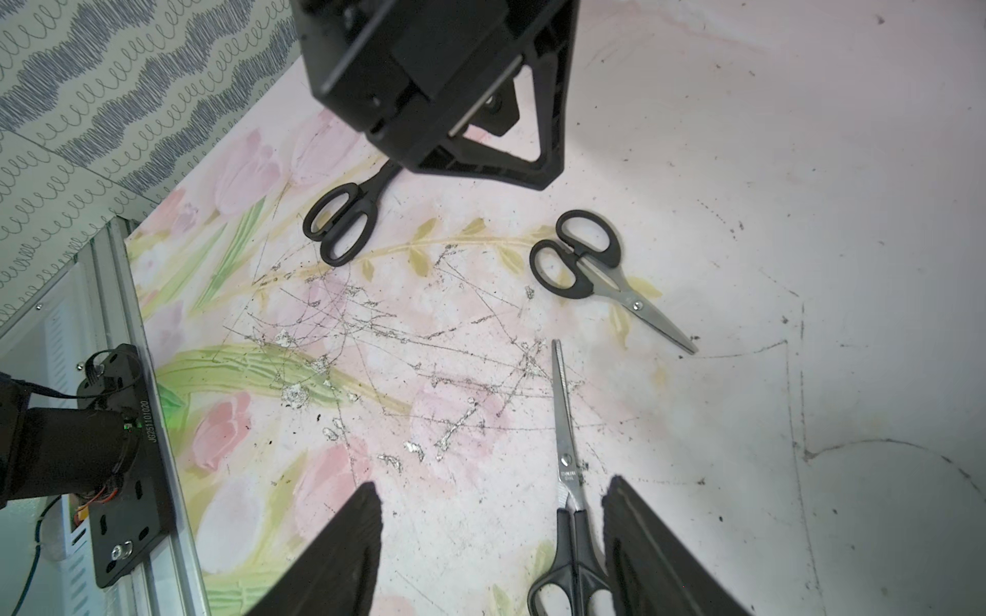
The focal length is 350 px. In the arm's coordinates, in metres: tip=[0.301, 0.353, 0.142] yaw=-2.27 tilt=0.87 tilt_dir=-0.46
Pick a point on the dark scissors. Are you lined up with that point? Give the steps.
Dark scissors: at (576, 574)
Where the gripper would land if it went straight down: (547, 471)
Gap right in the picture ≈ 0.013 m
Gap up in the picture ≈ -0.047 m
Picture right, in the arm's axes = (cos(yaw), sin(yaw)) = (cos(-2.27), sin(-2.27)) = (-0.644, -0.765)
Picture up, in the arm's axes = (-sin(yaw), cos(yaw)) = (0.765, -0.644)
Move = gap right · picture right + gap up · picture up = 0.013 · (-0.644, -0.765) + (-0.047) · (0.765, -0.644) = (-0.044, 0.020) m
Target = tip + move = (0.301, 0.353) + (-0.044, 0.020) = (0.257, 0.373) m
Distance to move = √((-0.044)² + 0.020²) = 0.048 m
Lined up (within 0.02 m)? 0.048 ≥ 0.02, so no
